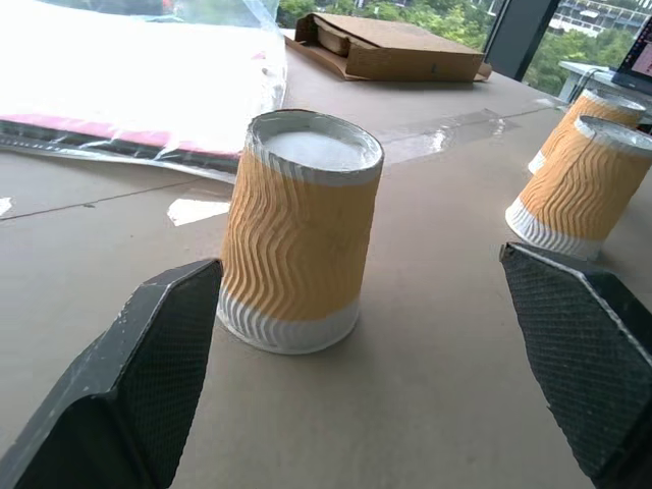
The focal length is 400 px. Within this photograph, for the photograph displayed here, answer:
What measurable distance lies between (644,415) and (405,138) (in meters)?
0.36

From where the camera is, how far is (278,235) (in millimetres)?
148

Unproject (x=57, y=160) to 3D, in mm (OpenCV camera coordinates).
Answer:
(-164, -53, 242)

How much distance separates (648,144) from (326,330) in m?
0.25

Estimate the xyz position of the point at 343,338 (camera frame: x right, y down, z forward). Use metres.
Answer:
(0.008, 0.041, 0.180)

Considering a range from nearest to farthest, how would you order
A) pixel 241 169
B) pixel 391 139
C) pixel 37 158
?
pixel 241 169 < pixel 37 158 < pixel 391 139

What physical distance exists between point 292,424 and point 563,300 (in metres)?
0.10

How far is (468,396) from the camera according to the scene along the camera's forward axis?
16.6 centimetres

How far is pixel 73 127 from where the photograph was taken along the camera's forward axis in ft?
0.84

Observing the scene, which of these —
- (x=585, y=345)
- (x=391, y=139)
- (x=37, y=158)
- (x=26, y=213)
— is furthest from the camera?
(x=391, y=139)

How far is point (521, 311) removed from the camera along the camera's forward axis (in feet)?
0.31

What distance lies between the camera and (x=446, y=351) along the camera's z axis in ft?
0.60

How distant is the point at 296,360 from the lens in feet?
0.54

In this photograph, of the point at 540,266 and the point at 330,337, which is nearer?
the point at 540,266

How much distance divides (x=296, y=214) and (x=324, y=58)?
1.517 ft

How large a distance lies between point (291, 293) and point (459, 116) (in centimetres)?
41.9

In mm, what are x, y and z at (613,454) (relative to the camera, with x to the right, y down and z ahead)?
(45, 33, 62)

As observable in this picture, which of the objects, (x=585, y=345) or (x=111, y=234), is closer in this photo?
(x=585, y=345)

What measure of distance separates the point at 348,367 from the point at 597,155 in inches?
8.64

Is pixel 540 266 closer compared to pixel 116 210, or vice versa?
pixel 540 266

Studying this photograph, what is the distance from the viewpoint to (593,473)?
2.60 inches

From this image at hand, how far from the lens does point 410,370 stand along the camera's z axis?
0.17 meters

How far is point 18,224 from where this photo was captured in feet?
0.63
